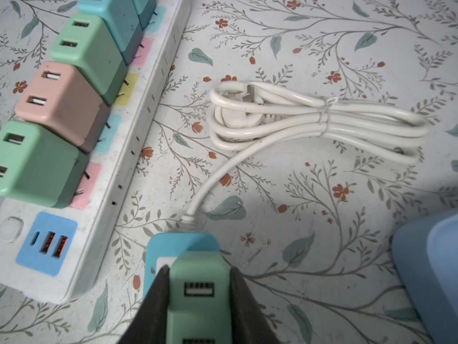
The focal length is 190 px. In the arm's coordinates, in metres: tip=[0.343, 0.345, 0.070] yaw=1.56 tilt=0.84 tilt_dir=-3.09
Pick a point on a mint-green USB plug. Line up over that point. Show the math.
Mint-green USB plug: at (199, 294)
Going straight down, the gripper lands at: (198, 277)
Error right in the image ≈ 0.002 m
Error up in the image ≈ -0.004 m
Image right, in the arm's axes = (cos(yaw), sin(yaw)) = (cos(1.56), sin(1.56)) = (0.011, 1.000)
Image up, in the arm's axes = (-sin(yaw), cos(yaw)) = (-1.000, 0.011)
Move = error right × image right + error up × image up = 0.002 × (0.011, 1.000) + (-0.004) × (-1.000, 0.011) = (0.004, 0.002) m
Goal = tip + move = (0.343, 0.345) + (0.004, 0.002) = (0.347, 0.347) m
Distance to move = √(0.004² + 0.002²) = 0.004 m
Lined up to begin with (within 0.02 m)? 0.004 < 0.02, so yes
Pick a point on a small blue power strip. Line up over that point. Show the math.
Small blue power strip: at (173, 242)
Going straight down, the gripper lands at: (198, 277)
Error right in the image ≈ -0.018 m
Error up in the image ≈ 0.017 m
Image right, in the arm's axes = (cos(yaw), sin(yaw)) = (cos(1.56), sin(1.56)) = (0.011, 1.000)
Image up, in the arm's axes = (-sin(yaw), cos(yaw)) = (-1.000, 0.011)
Move = error right × image right + error up × image up = -0.018 × (0.011, 1.000) + 0.017 × (-1.000, 0.011) = (-0.017, -0.018) m
Goal = tip + move = (0.343, 0.345) + (-0.017, -0.018) = (0.326, 0.327) m
Distance to move = √((-0.017)² + (-0.018)²) = 0.025 m
Lined up to begin with (within 0.02 m)? 0.025 ≥ 0.02, so no
